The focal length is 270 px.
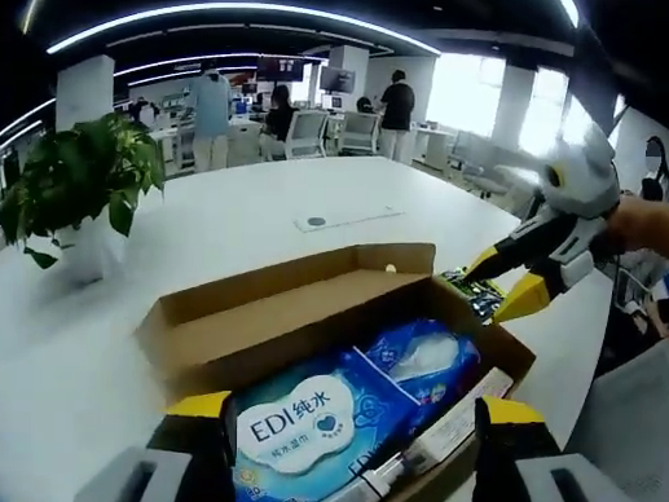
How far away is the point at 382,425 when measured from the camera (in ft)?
0.620

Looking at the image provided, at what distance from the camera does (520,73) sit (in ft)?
9.970

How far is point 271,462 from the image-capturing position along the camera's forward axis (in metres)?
0.159

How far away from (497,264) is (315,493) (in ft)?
0.864

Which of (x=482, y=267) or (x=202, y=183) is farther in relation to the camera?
(x=202, y=183)

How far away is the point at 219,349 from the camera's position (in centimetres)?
19.7

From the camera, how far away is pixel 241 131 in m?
2.628

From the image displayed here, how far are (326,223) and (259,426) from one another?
1.509 feet

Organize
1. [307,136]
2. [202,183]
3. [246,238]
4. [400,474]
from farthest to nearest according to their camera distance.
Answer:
[307,136]
[202,183]
[246,238]
[400,474]

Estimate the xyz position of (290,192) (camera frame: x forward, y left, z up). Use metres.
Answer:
(0.754, 0.125, 0.167)

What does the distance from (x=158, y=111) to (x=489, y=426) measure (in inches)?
223.04

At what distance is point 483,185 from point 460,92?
2.821m

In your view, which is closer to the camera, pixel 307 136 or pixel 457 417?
pixel 457 417

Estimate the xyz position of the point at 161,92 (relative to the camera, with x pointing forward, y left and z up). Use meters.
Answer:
(4.470, 3.977, 3.650)

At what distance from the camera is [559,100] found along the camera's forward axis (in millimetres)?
2671

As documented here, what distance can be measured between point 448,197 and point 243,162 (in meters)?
2.517

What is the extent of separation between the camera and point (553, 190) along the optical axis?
0.187 m

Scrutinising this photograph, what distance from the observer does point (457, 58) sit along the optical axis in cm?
390.4

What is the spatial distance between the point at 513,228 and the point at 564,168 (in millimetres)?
651

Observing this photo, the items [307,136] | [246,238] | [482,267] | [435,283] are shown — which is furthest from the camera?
[307,136]

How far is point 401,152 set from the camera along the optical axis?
11.915ft

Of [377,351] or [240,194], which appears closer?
[377,351]

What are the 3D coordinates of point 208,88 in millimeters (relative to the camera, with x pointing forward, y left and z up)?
(2056, 1212, 1554)
